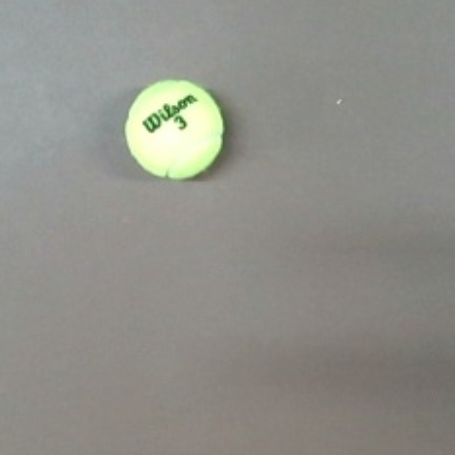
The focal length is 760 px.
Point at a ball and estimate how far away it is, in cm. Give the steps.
Position in the image: (176, 127)
Edges: (125, 129), (223, 129)
Span in the image = 223 − 125 = 98 px
True span ≈ 6.8 cm
Distance = focal length × true span / span in the image = 760 × 6.8 / 98 = 52.7 cm
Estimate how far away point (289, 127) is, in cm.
56.9
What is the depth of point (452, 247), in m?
0.584
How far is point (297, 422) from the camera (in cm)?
62.0
